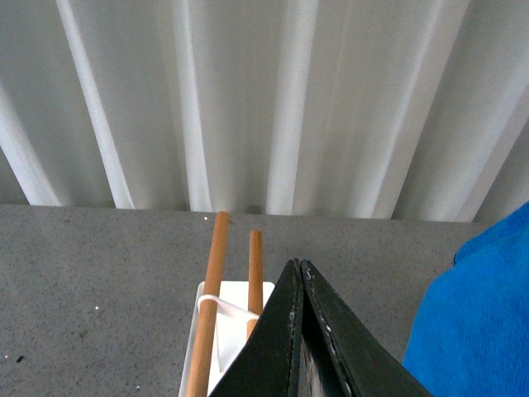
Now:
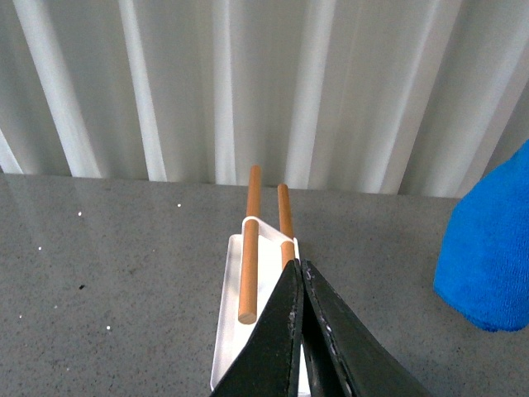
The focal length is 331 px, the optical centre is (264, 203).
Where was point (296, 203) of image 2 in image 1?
[278, 235]
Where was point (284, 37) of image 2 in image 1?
[259, 49]
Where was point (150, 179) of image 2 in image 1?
[117, 205]
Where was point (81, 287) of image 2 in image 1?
[19, 359]
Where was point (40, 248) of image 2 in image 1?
out of view
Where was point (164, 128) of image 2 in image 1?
[126, 153]
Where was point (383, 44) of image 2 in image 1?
[374, 57]
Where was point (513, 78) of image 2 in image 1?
[524, 96]
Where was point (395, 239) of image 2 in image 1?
[388, 279]
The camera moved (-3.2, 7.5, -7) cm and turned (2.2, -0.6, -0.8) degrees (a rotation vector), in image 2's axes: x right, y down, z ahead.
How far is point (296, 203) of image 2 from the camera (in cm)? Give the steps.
In image 1: (278, 235)
Lens distortion: small
Corrected for the turn = (278, 235) rotated by (-2.2, 0.6, 0.8) degrees = (281, 248)
Disparity in y = 248 - 203 = 45 px
Pixels from centre = 248 - 203 = 45 px
Depth = (focal length · move down - pixels from centre · move ahead) / disparity = (331 · 7.5 - 45 · (-7)) / 45 = (2482.5 - (-315)) / 45 = 2797.5 / 45 = 62.2 cm
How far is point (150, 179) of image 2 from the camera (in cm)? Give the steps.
In image 1: (117, 205)
Lens distortion: small
Corrected for the turn = (117, 205) rotated by (-2.2, 0.6, 0.8) degrees = (121, 216)
Disparity in y = 216 - 179 = 37 px
Pixels from centre = 216 - 203 = 13 px
Depth = (focal length · move down - pixels from centre · move ahead) / disparity = (331 · 7.5 - 13 · (-7)) / 37 = (2482.5 - (-91)) / 37 = 2573.5 / 37 = 69.6 cm
